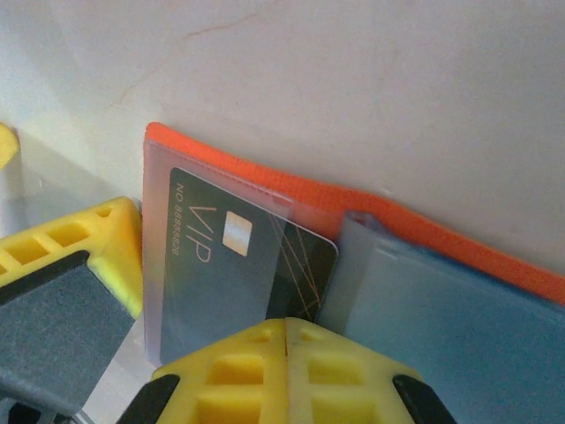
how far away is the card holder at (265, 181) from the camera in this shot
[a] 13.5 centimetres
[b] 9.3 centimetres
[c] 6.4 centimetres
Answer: b
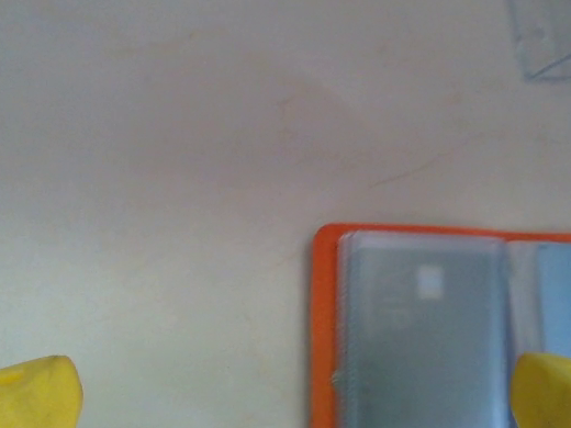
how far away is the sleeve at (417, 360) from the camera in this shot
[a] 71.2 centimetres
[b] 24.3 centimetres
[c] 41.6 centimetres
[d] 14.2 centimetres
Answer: d
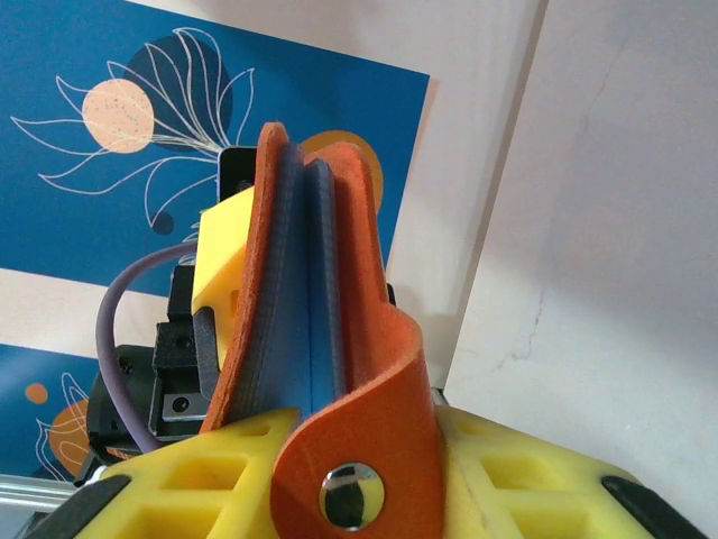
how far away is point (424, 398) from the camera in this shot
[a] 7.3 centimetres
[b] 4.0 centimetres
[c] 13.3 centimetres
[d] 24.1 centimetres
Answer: a
